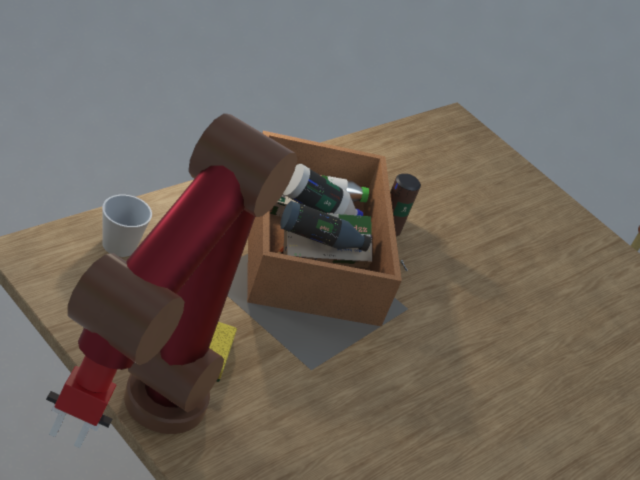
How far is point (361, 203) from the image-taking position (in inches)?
98.64

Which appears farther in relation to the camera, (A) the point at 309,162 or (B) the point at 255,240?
(A) the point at 309,162

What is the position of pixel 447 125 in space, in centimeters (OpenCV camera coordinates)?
(30.5, -27.4, 284.2)

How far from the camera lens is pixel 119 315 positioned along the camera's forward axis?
151.3 cm

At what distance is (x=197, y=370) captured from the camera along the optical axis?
1835mm

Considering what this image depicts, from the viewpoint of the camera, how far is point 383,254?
2.27 m

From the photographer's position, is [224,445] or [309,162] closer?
[224,445]

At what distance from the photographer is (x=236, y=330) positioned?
2.08 metres

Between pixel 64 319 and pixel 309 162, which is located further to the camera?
pixel 309 162

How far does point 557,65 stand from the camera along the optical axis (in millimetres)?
5195

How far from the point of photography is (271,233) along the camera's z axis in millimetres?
2348

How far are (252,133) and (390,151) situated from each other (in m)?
1.08

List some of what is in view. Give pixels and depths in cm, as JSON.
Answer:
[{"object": "can", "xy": [403, 198], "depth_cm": 238.2}, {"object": "bottle", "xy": [319, 193], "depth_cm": 229.8}]

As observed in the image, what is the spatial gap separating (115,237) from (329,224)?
394 millimetres

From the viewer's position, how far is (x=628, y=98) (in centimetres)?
514.9

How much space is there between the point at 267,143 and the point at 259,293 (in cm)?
58.8

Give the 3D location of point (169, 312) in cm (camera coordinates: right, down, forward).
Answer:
(-19.6, 9.4, 154.5)

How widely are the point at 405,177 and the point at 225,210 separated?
0.84 metres
